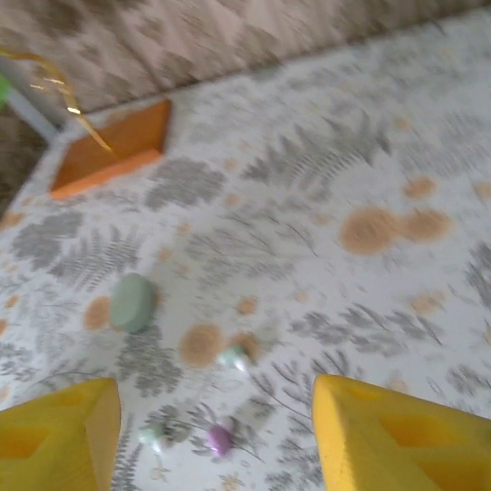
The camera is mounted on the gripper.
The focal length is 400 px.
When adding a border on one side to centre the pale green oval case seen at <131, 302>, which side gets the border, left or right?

Left

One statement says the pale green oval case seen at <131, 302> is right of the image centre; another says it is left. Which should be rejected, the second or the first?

The first

